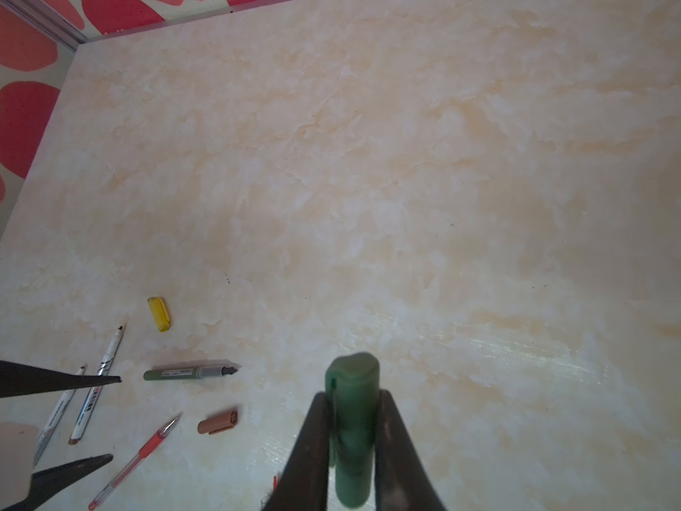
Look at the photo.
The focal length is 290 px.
Tell me the distance from the viewpoint to the dark green cap at column 352, row 425. Use mm. Roughly is fine. -> Depth: 85 millimetres.
I'd like the distance from the camera to the spot at pixel column 13, row 271. Use mm. Roughly is fine. -> About 488 millimetres from the camera.
Let me know the depth of the spot at pixel column 155, row 394. Use mm. Roughly is fine. -> It's 334 millimetres away.
Is the spot at pixel column 273, row 195 or is the spot at pixel column 90, row 242 the farther one from the camera? -> The spot at pixel column 90, row 242.
is the spot at pixel column 526, row 285 closer than 140 millimetres to the camera -> Nope.
